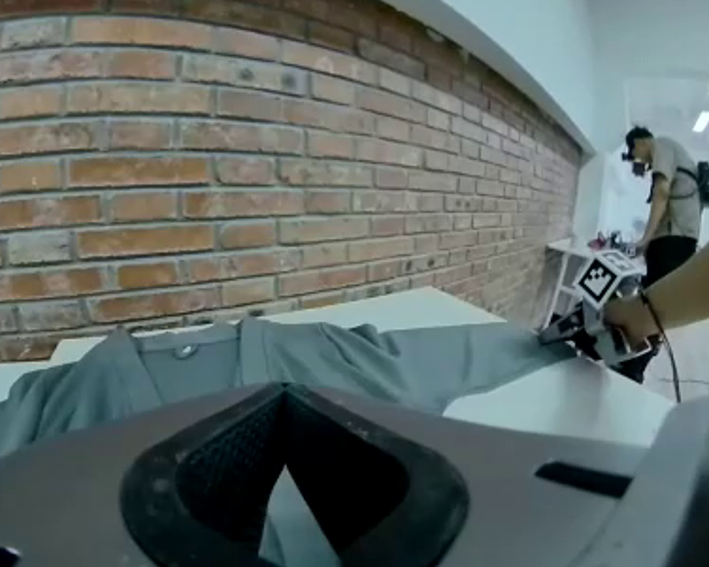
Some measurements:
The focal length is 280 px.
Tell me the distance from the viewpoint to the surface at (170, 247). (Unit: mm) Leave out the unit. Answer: 408
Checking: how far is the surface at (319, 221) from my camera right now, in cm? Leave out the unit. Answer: 58.6
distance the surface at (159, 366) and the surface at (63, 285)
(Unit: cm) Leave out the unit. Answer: 22.9
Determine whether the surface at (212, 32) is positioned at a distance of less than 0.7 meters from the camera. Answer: yes
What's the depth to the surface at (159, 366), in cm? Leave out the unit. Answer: 32.0
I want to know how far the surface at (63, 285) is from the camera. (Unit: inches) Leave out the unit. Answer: 12.0
